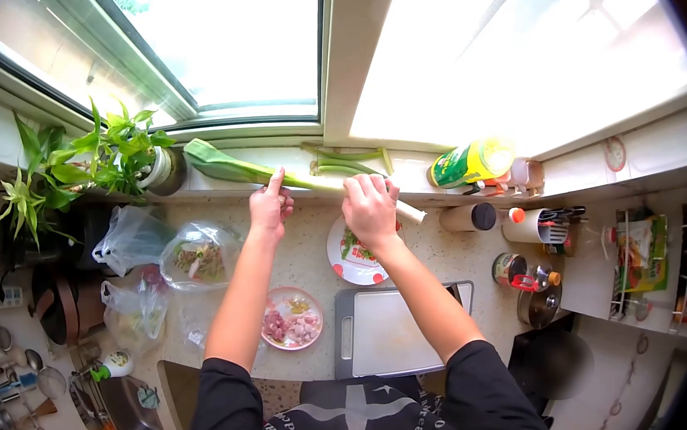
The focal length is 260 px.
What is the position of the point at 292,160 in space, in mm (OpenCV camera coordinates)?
(-109, -117, 534)

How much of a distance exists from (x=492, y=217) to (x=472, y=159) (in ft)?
0.824

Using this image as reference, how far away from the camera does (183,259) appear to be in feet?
1.686

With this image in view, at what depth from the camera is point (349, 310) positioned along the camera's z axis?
0.661 m

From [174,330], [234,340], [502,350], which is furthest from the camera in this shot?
[502,350]

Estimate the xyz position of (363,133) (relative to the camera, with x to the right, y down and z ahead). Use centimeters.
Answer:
(4.1, -16.3, 49.5)

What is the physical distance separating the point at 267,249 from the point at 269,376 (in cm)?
46.6

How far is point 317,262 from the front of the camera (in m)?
0.683

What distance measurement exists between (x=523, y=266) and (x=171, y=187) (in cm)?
95.7

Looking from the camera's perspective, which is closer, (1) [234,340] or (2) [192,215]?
(1) [234,340]

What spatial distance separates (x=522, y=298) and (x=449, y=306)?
1.839 feet

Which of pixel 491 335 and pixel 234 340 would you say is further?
pixel 491 335

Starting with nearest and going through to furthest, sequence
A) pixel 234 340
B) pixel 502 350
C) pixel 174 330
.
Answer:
pixel 234 340, pixel 174 330, pixel 502 350

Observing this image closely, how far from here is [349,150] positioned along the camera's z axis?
552 mm

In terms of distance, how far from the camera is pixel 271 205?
0.442 m

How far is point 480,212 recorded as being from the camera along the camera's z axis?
1.738ft

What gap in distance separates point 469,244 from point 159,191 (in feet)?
2.791

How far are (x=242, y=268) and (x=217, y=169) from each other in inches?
8.25

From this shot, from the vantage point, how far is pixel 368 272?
2.167 feet

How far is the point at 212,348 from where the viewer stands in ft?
1.081

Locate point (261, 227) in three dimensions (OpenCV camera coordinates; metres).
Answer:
(-0.142, 0.022, 0.428)

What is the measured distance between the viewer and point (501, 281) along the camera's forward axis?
675 mm

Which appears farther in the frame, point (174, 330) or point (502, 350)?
point (502, 350)
